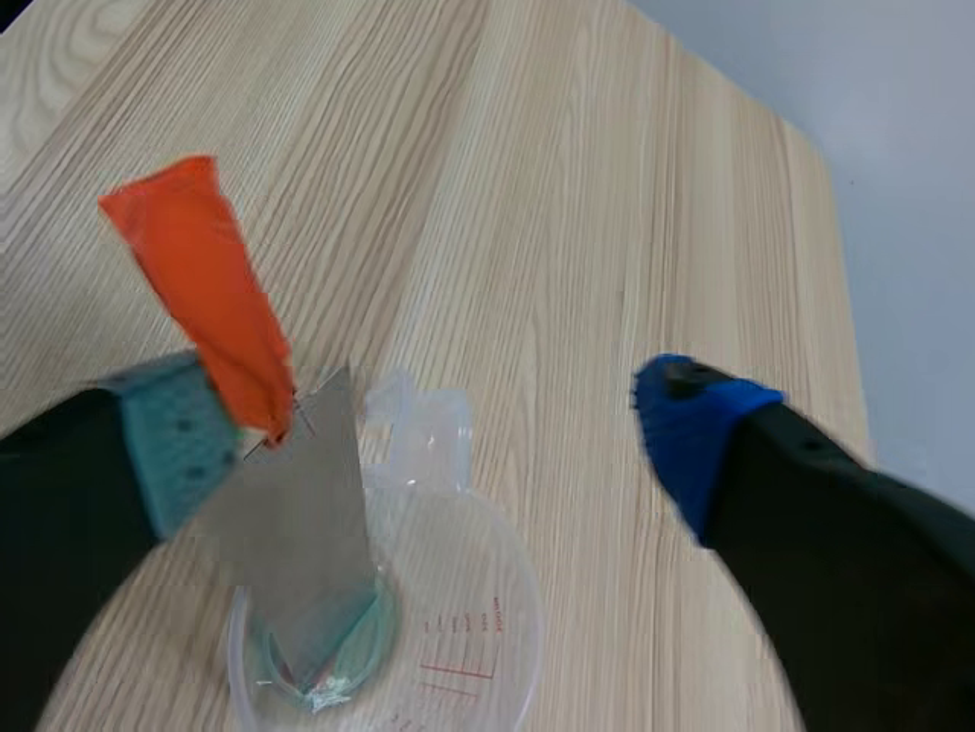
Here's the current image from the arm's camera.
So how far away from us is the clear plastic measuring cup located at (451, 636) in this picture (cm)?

Approx. 22.0 centimetres

